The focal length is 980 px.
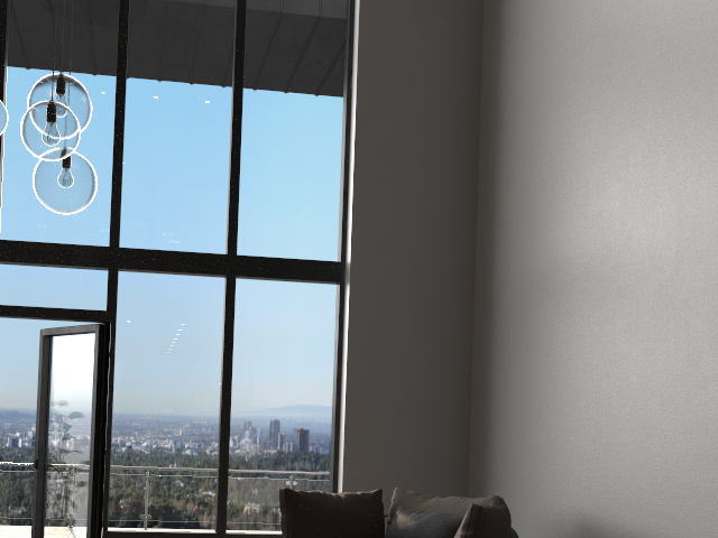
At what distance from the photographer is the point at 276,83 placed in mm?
7662

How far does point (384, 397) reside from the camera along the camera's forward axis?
720 centimetres

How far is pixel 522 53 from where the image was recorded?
6.98 m

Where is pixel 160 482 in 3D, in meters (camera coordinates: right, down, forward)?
(-1.45, 1.56, 6.99)

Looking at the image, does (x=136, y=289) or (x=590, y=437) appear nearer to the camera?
(x=590, y=437)

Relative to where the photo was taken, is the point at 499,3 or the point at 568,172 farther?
the point at 499,3

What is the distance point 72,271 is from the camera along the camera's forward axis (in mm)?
7090

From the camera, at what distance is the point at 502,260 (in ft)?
22.9

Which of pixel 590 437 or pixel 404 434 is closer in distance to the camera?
pixel 590 437

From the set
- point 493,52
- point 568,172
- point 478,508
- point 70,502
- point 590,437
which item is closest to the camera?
point 478,508

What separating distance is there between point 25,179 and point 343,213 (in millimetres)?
2346

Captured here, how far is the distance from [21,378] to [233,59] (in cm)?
1796

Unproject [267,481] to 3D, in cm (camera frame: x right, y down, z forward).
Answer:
(-68, 158, 717)

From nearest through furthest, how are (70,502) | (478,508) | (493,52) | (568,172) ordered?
(478,508), (568,172), (70,502), (493,52)

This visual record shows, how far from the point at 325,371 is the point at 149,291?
1443 millimetres

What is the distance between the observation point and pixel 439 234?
7.49 m

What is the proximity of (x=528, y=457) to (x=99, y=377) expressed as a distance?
10.1 ft

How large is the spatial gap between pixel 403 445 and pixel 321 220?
182 cm

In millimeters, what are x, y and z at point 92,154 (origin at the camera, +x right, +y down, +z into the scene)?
(-1953, -838, 7257)

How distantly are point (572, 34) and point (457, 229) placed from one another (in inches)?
70.7

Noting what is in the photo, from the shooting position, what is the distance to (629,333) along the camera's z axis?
16.9 feet

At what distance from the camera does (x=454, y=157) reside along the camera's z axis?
7.61m

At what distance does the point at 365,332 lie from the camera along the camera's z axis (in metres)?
7.24
